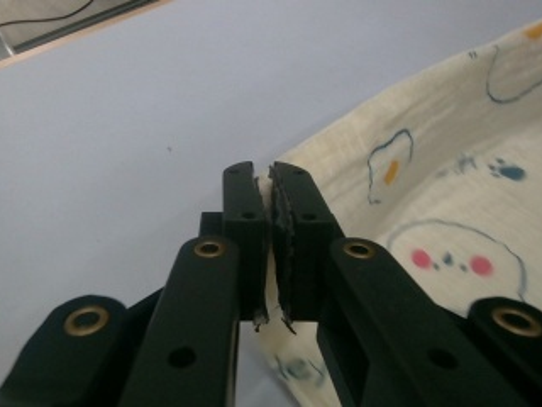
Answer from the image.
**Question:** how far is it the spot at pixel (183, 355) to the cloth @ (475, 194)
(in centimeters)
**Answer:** 16.9

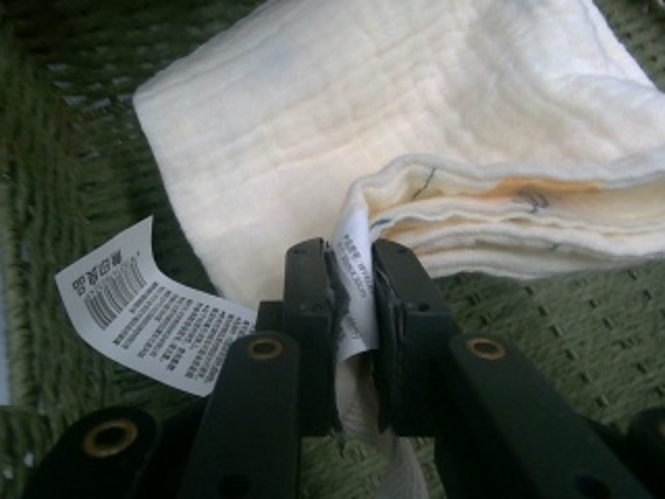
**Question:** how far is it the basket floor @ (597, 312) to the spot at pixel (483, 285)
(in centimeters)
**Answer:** 5.1

